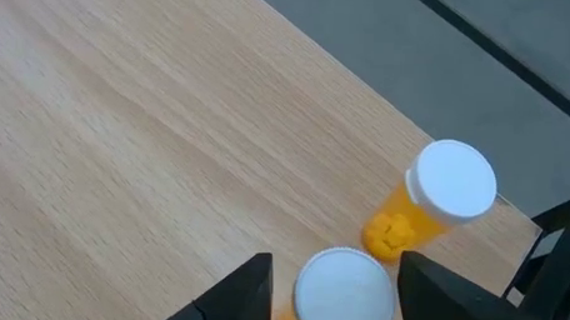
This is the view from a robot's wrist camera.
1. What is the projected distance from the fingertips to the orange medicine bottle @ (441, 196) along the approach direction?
19mm
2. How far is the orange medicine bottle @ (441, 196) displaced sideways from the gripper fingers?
right 32mm
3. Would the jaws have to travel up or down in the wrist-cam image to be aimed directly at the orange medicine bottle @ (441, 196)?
up
